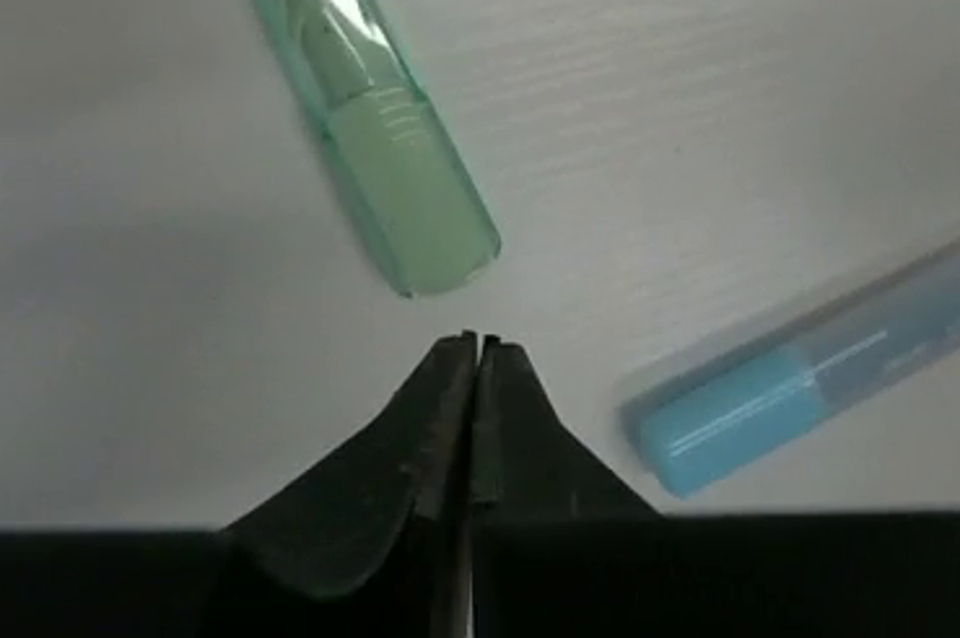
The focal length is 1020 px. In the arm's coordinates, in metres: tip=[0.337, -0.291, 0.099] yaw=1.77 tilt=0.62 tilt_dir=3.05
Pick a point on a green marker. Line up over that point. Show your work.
Green marker: pixel (372, 107)
Where the gripper would land: (417, 219)
Gap right in the image ≈ -0.008 m
Gap up in the image ≈ 0.025 m
Image right, in the arm's axes = (cos(yaw), sin(yaw)) = (cos(1.77), sin(1.77)) = (-0.198, 0.980)
Image up, in the arm's axes = (-sin(yaw), cos(yaw)) = (-0.980, -0.198)
Move = gap right × image right + gap up × image up = -0.008 × (-0.198, 0.980) + 0.025 × (-0.980, -0.198) = (-0.023, -0.013) m
New position = tip + move = (0.337, -0.291) + (-0.023, -0.013) = (0.314, -0.304) m
Length of the move = √((-0.023)² + (-0.013)²) = 0.026 m
Lined up before moving (within 0.02 m)? 0.026 ≥ 0.02, so no
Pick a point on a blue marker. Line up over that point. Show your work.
Blue marker: pixel (826, 361)
Where the gripper would land: (417, 219)
Gap right in the image ≈ 0.102 m
Gap up in the image ≈ -0.043 m
Image right, in the arm's axes = (cos(yaw), sin(yaw)) = (cos(1.77), sin(1.77)) = (-0.198, 0.980)
Image up, in the arm's axes = (-sin(yaw), cos(yaw)) = (-0.980, -0.198)
Move = gap right × image right + gap up × image up = 0.102 × (-0.198, 0.980) + (-0.043) × (-0.980, -0.198) = (0.022, 0.108) m
New position = tip + move = (0.337, -0.291) + (0.022, 0.108) = (0.359, -0.183) m
Length of the move = √(0.022² + 0.108²) = 0.110 m
Lined up before moving (within 0.02 m)? 0.110 ≥ 0.02, so no
